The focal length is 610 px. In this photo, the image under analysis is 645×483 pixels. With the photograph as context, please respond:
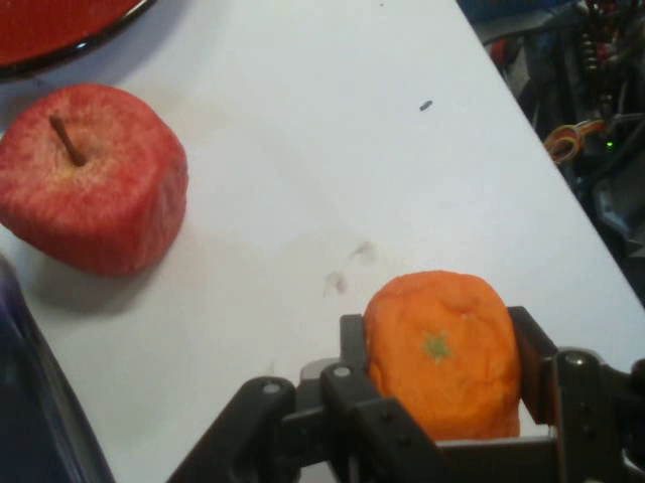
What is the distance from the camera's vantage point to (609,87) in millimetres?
598

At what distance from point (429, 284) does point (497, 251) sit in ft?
0.408

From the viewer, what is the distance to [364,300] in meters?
0.275

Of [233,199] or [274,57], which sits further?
[274,57]

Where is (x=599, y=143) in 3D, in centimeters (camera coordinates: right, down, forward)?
(26.3, -9.3, 58.6)

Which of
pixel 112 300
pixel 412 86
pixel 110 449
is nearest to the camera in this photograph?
pixel 110 449

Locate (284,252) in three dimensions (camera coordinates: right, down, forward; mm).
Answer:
(-18, 5, 281)

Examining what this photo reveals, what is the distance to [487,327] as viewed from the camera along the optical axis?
0.163 metres

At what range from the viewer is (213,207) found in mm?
287

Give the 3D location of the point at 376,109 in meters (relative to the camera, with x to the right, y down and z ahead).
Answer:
(0.027, -0.068, 0.312)

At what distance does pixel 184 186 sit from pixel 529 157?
0.170 meters

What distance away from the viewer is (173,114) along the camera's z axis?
30.4 centimetres

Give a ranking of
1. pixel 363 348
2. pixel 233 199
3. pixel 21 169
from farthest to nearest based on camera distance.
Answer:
1. pixel 233 199
2. pixel 21 169
3. pixel 363 348

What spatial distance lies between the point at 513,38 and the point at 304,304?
0.518 m

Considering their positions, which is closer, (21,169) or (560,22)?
(21,169)

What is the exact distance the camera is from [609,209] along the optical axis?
1.901ft

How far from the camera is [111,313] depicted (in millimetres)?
266

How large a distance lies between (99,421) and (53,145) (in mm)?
112

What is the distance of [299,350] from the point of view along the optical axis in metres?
0.266

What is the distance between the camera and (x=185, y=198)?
0.272 meters

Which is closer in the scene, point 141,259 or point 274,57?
point 141,259

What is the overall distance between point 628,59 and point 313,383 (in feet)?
1.888

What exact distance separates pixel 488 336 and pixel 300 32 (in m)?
0.221
